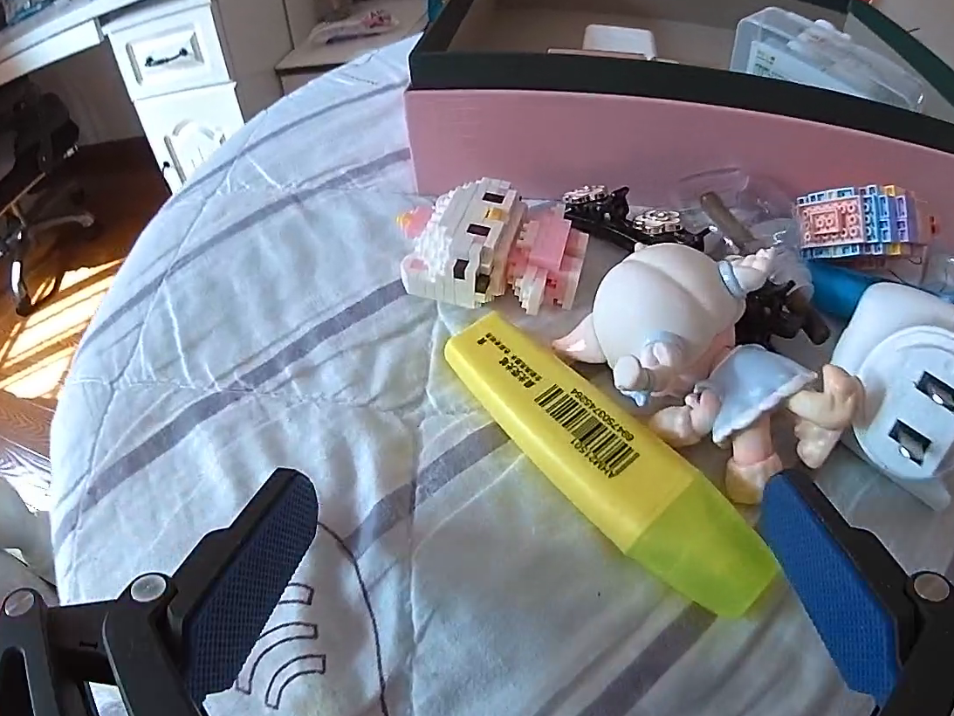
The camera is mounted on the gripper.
Question: width of the yellow highlighter?
Answer: A grasp on the yellow highlighter requires a jaw opening of about 2.5cm.

Question: Find the distance between the striped cloth seen at (x=466, y=690) and the yellow highlighter seen at (x=626, y=481).
Answer: Going straight from the striped cloth seen at (x=466, y=690) to the yellow highlighter seen at (x=626, y=481) covers 5.8cm.

Question: How far off is the yellow highlighter from whoever took this picture?
Answer: From the lens, the yellow highlighter is about 11.5cm away.

Question: How much distance separates the camera from the striped cloth?
Answer: From the lens, the striped cloth is about 9.3cm away.

